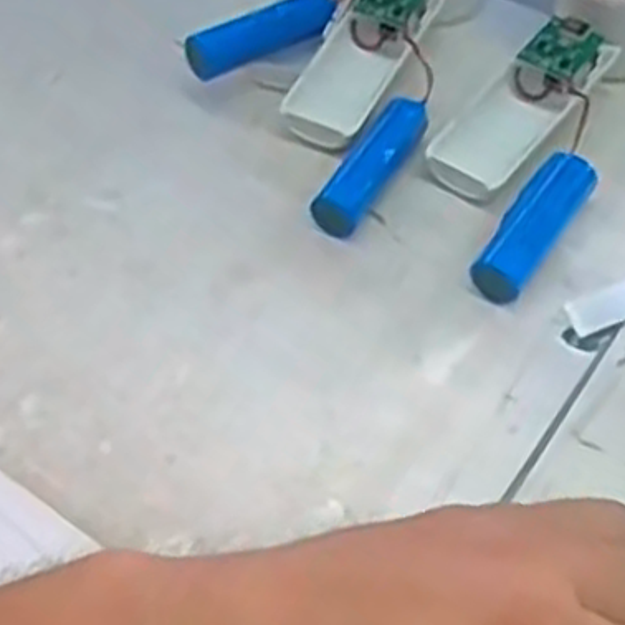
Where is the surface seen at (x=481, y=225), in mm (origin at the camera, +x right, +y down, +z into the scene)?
(71, -36, 452)

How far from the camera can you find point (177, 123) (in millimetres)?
501

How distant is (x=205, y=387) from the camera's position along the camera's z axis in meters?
0.413

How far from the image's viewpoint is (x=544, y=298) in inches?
16.92

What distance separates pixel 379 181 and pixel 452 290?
5.8cm

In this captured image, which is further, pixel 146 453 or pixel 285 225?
pixel 285 225

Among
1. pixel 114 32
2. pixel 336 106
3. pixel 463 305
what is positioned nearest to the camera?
pixel 463 305

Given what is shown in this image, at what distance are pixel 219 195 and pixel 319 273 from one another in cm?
6.3

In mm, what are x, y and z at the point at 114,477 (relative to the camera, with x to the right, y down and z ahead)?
(-70, 58, 394)

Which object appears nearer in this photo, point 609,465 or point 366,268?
point 609,465

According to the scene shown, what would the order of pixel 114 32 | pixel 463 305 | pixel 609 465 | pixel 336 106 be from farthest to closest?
pixel 114 32, pixel 336 106, pixel 463 305, pixel 609 465

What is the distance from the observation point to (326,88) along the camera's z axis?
48.8cm

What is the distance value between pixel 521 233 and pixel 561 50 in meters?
0.099

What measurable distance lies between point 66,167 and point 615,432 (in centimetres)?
26.2

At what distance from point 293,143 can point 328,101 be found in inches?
0.95

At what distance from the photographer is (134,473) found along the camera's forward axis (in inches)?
15.49

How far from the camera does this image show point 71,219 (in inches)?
18.45

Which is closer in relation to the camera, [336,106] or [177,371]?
[177,371]

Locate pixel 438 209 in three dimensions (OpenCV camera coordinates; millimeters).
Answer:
(54, -44, 461)

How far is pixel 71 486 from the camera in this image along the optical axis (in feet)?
1.285

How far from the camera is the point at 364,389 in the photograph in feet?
1.336

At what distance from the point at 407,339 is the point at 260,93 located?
0.157 meters

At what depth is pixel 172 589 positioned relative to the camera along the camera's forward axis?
0.264 meters
